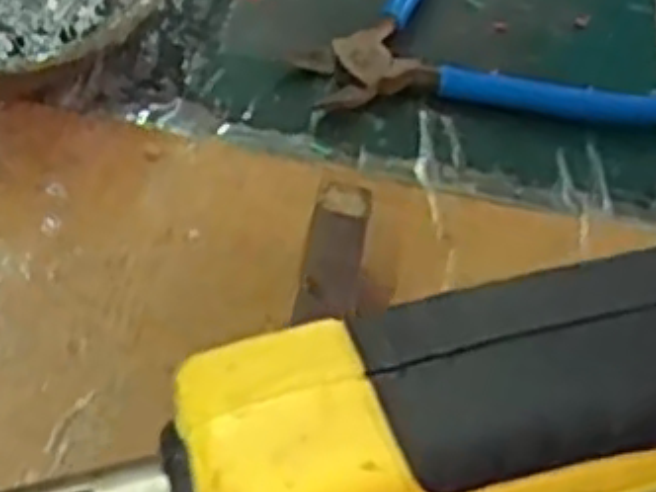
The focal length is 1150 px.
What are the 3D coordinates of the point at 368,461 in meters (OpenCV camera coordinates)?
(0.004, 0.022, 0.124)

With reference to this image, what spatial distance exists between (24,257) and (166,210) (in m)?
0.045

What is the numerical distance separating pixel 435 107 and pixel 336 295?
119 mm

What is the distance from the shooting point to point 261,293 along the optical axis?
32.5cm

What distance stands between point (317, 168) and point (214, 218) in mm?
39

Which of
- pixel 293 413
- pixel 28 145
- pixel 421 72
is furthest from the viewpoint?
pixel 421 72

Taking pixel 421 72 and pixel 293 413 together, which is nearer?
pixel 293 413

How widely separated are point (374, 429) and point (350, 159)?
0.814 ft

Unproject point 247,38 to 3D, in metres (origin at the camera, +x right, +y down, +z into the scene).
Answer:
(-0.028, -0.072, 0.395)

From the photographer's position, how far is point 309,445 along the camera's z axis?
0.126 metres

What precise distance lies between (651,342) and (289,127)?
0.249 m

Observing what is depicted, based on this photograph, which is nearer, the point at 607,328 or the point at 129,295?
the point at 607,328

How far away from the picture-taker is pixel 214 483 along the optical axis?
124 mm

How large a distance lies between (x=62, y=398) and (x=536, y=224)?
0.156 meters

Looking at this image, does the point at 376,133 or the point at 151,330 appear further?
the point at 376,133

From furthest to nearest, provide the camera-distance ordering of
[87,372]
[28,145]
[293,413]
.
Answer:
[28,145], [87,372], [293,413]

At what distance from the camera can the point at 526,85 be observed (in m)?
0.392

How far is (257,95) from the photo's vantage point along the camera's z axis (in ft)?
1.248

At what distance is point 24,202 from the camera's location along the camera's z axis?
1.102ft

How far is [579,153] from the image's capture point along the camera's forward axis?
0.390m

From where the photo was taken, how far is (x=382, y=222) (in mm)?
351

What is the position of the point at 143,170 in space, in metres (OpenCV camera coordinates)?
(-0.056, -0.023, 0.348)

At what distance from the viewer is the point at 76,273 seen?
1.058 feet
